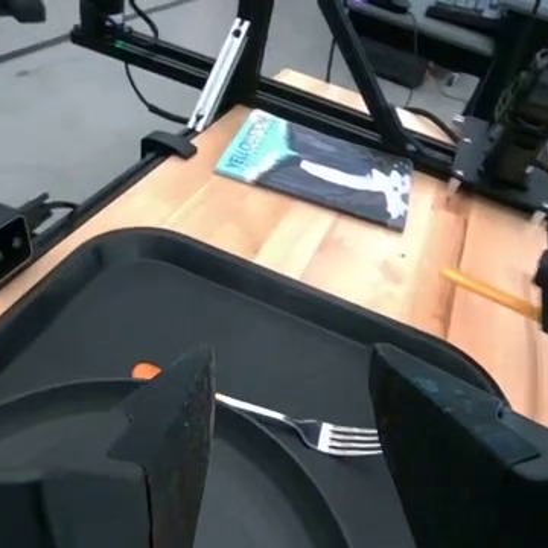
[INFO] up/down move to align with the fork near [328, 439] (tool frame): 16.1 centimeters down
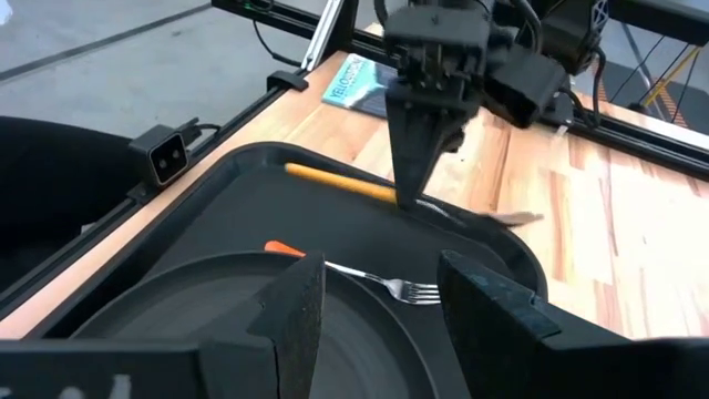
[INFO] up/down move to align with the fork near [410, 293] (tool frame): 13.8 centimeters down
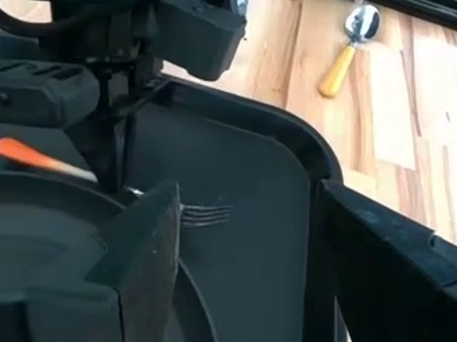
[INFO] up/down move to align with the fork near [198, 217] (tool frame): 12.5 centimeters down
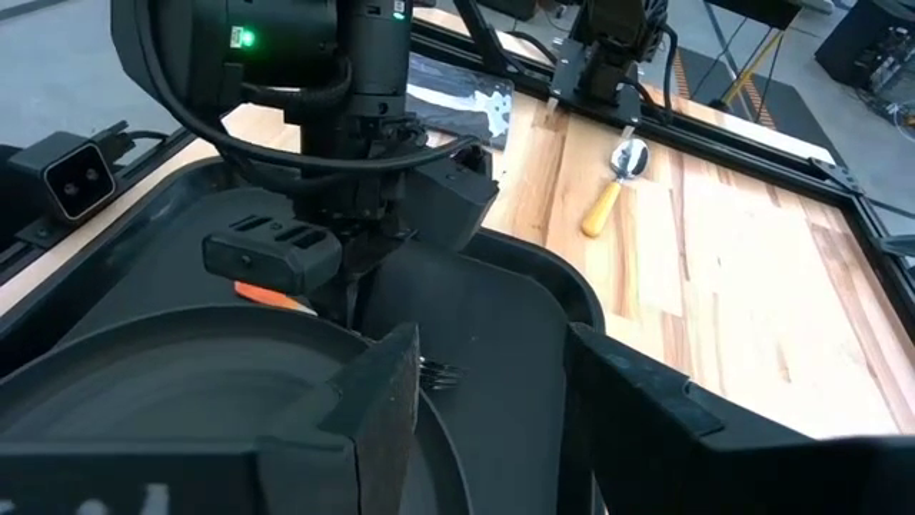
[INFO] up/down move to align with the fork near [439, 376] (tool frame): 12.7 centimeters down
